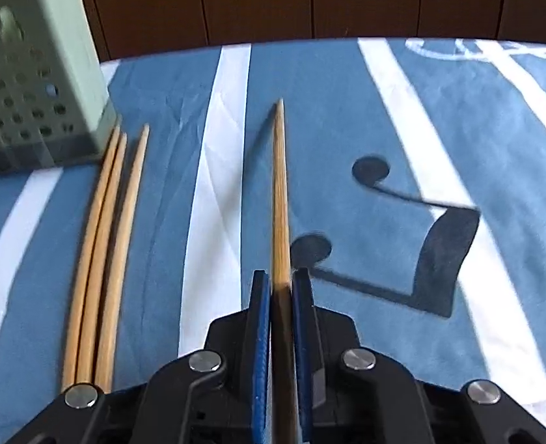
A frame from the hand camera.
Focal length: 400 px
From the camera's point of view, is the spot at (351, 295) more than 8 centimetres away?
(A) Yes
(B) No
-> (A) Yes
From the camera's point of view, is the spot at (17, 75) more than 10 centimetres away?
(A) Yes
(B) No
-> (A) Yes
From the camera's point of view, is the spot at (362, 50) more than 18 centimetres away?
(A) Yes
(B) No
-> (A) Yes
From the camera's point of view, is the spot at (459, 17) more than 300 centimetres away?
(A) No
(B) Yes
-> (A) No
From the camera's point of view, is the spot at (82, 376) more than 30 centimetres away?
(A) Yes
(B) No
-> (B) No
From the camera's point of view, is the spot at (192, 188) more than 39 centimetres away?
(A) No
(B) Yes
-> (A) No
